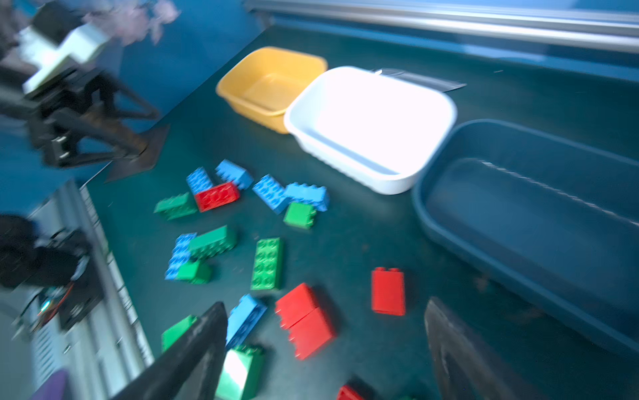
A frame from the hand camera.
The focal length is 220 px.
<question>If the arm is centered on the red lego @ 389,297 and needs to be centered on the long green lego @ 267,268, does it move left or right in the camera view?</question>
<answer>left</answer>
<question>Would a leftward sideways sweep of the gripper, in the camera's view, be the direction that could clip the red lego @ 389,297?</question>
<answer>no</answer>
